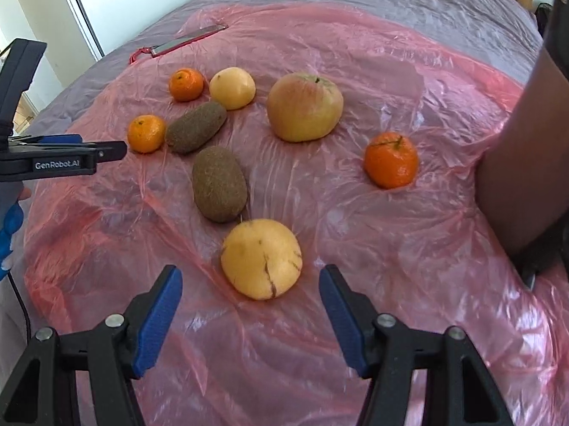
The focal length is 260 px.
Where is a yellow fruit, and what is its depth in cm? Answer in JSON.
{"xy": [261, 258], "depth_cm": 15.0}
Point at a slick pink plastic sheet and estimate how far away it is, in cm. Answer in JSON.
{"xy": [406, 277], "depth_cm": 14.2}
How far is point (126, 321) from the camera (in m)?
0.073
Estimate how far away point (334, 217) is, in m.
0.184
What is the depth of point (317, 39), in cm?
30.4
